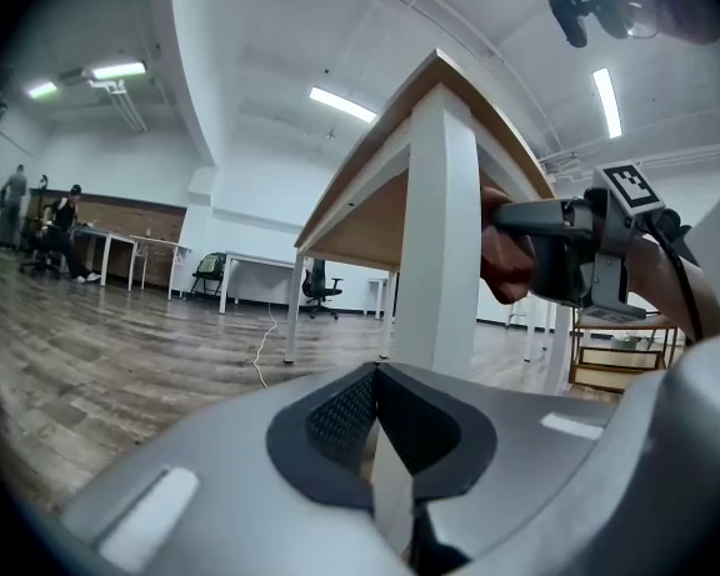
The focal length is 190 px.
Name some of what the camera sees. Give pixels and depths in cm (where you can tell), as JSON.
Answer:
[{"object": "cloth", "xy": [508, 258]}, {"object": "leg", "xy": [441, 245], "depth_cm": 12.2}]

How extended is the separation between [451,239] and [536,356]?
7.200ft

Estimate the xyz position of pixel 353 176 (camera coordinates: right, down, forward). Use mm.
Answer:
(-16, -218, 333)

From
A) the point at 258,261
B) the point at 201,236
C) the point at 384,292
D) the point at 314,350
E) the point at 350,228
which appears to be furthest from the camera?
the point at 384,292

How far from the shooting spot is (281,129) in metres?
2.547

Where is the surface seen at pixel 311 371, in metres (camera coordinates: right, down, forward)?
(-0.280, 0.486, 1.044)

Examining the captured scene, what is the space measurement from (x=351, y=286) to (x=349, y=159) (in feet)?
10.890

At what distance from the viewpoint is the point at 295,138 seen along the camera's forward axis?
2771 mm

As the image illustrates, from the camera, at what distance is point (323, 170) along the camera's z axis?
10.326 feet

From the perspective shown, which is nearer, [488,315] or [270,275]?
[270,275]

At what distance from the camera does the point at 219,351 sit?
1.022 metres

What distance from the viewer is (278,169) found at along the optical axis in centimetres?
282.5

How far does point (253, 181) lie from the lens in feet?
8.805

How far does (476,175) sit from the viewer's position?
0.437ft

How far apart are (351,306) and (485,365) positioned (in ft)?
8.637

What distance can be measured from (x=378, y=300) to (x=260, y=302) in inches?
79.94

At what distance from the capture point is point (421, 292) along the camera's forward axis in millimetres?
137

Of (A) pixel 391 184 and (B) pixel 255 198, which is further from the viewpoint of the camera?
(B) pixel 255 198
